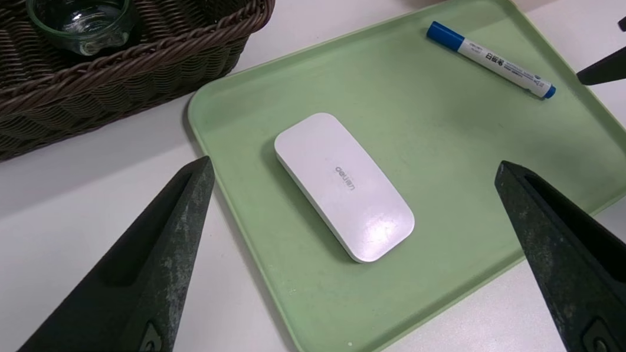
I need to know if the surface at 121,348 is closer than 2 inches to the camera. no
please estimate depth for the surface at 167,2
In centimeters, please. 38.6
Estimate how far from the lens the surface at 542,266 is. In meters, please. 0.095
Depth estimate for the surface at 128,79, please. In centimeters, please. 28.0
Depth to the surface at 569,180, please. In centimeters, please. 35.2
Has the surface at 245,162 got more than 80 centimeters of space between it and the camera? no
